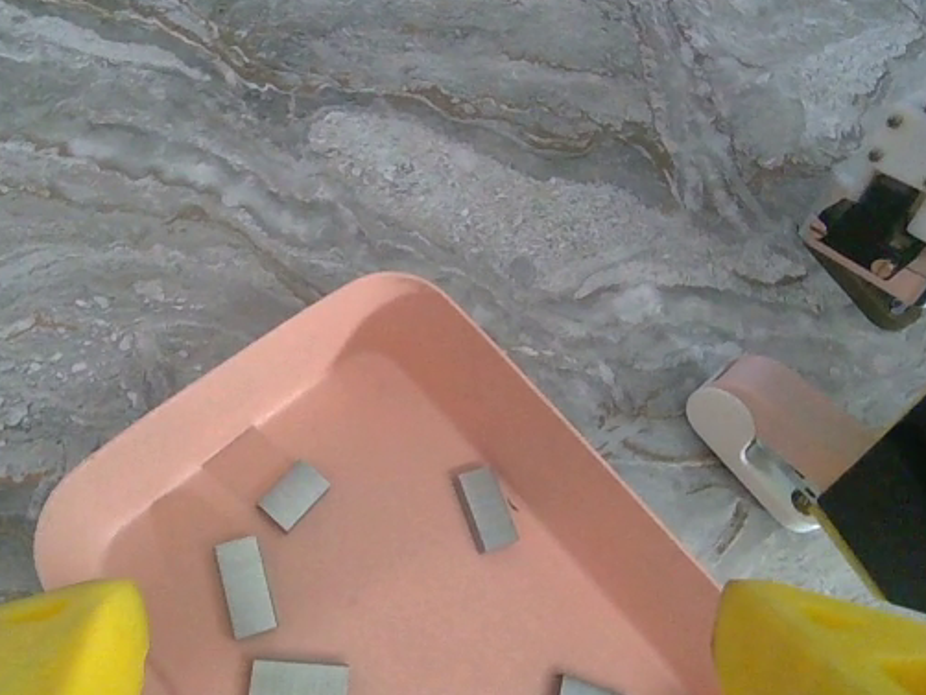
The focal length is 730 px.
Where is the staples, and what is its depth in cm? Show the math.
Pixel: (246, 587)
Edge pixels: (234, 541), (257, 634)
Apparent span = sqrt((257 - 234)^2 + (634 - 541)^2) = 96 px
Actual span ≈ 2.7 cm
Depth = focal length * actual span / apparent span = 730 * 2.7 / 96 = 20.5 cm
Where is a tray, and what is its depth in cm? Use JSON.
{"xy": [393, 441], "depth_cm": 23.9}
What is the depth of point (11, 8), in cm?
27.7
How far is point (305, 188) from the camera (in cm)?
27.6
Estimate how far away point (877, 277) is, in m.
0.191
